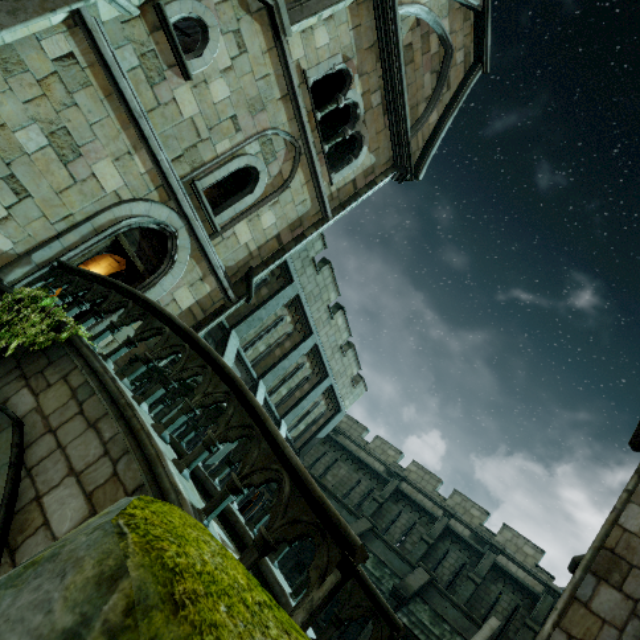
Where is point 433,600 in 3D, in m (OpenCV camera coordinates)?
(4.99, 12.48, 18.17)

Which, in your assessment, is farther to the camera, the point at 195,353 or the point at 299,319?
the point at 299,319

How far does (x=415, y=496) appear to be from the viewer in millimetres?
24623

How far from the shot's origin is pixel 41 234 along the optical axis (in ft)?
29.7

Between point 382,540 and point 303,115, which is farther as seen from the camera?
point 382,540

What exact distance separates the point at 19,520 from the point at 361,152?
13927 millimetres

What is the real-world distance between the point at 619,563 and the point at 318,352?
16.4m

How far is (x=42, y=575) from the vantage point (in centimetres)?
87

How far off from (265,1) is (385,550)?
21691 mm

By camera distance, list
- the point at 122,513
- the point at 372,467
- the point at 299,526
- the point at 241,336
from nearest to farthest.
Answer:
the point at 122,513 → the point at 299,526 → the point at 241,336 → the point at 372,467

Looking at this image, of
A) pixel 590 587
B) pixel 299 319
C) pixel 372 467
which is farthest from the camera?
pixel 372 467

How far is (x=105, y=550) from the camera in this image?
0.90 metres

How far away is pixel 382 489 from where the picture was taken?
25.5m

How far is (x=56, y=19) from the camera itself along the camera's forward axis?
26.3 feet

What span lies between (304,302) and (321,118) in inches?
395

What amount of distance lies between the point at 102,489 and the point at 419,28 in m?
16.4

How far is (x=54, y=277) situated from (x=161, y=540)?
31.7 feet

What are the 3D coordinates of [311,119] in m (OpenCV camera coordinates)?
(-0.28, -5.96, 13.01)

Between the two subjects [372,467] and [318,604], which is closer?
[318,604]

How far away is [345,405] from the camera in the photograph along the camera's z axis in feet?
80.4

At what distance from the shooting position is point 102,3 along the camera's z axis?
27.6 ft

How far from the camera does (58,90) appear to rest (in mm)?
8442

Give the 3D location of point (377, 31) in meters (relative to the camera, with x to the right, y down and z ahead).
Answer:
(1.74, -8.81, 13.48)
